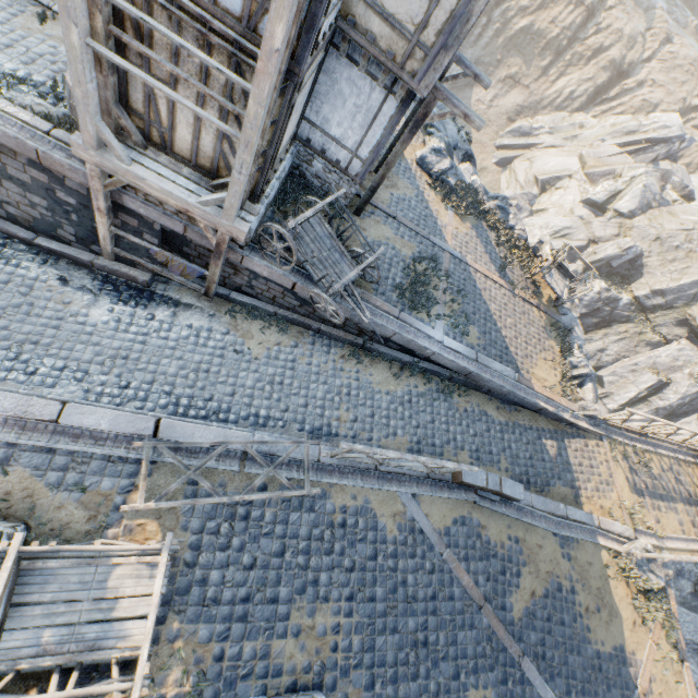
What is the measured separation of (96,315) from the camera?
9234 millimetres

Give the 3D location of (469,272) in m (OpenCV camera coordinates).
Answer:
(4.46, -2.85, 12.91)

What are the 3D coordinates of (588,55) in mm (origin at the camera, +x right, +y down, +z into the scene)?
(28466, -34951, 41500)

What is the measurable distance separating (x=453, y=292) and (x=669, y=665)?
483 inches

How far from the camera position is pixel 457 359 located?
10.7m

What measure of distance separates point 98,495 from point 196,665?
9.92 feet

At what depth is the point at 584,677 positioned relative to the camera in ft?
27.5

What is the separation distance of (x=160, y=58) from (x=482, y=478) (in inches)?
422

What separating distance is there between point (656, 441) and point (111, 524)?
60.0ft

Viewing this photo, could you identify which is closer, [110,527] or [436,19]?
[110,527]

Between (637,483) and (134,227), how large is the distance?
701 inches

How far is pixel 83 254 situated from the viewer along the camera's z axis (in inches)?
376

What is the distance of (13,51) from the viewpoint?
26.2ft

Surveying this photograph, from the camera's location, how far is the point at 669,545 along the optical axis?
38.1 feet

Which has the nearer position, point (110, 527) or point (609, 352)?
point (110, 527)

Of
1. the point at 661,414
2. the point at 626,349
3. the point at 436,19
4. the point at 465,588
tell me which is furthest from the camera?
the point at 626,349

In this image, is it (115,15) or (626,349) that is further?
(626,349)

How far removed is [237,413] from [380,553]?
4.81 m

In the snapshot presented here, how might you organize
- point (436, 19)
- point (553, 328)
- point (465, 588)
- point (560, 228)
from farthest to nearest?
point (560, 228)
point (553, 328)
point (465, 588)
point (436, 19)

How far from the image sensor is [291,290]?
9.80 metres

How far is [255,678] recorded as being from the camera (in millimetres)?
5598

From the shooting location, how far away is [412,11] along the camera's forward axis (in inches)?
260

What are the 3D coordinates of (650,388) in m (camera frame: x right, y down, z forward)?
(21.56, 2.85, 24.95)
